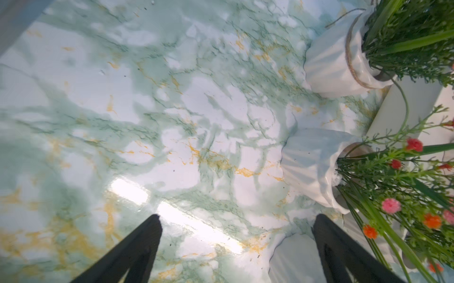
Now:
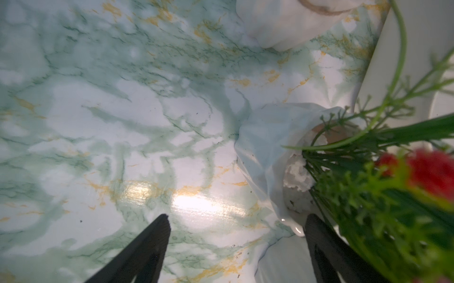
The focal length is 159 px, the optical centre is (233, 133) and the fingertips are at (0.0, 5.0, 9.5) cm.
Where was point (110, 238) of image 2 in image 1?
[186, 191]
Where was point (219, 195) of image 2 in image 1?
[263, 183]
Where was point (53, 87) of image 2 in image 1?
[193, 77]
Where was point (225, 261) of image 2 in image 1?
[253, 239]
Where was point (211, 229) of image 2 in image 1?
[251, 208]
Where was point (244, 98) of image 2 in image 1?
[295, 119]
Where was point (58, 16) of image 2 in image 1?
[211, 40]
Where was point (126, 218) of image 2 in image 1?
[201, 179]
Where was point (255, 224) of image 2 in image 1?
[280, 215]
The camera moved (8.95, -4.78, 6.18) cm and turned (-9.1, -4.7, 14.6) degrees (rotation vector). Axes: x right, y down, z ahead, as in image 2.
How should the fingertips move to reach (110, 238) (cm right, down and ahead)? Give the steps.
Match in image 1: (186, 191)
Lens distortion: small
With the camera's turn undone = (186, 191) rotated by (9.1, 4.7, -14.6) degrees = (214, 171)
Parallax in x = 214 - 110 = 104 px
Pixels from centre = 214 - 233 = -19 px
Depth = (focal length * move right - pixels from centre * move ahead) / parallax = (159 * 8.95 - (-19) * 6.18) / 104 = (1423.05 - (-117.42)) / 104 = 1540.47 / 104 = 14.8 cm
Right of the camera ~ -11.6 cm
Down from the camera ~ 9.2 cm
From the fingertips = (right, down, depth) - fingertips = (-11.6, 9.2, 14.8) - (0.0, 5.0, 9.5) = (-11.6, 4.2, 5.3) cm
Would closing now pinch that exact spot? no
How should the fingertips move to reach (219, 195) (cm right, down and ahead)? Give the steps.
Match in image 1: (263, 183)
Lens distortion: small
With the camera's turn undone = (263, 183) rotated by (9.1, 4.7, -14.6) degrees = (284, 147)
Parallax in x = 284 - 219 = 65 px
Pixels from centre = 284 - 233 = 51 px
Depth = (focal length * move right - pixels from centre * move ahead) / parallax = (159 * 8.95 - 51 * 6.18) / 65 = (1423.05 - 315.18) / 65 = 1107.87 / 65 = 17.0 cm
Right of the camera ~ -1.5 cm
Down from the camera ~ 6.2 cm
From the fingertips = (right, down, depth) - fingertips = (-1.5, 6.2, 17.0) - (0.0, 5.0, 9.5) = (-1.5, 1.2, 7.5) cm
Would closing now pinch that exact spot? no
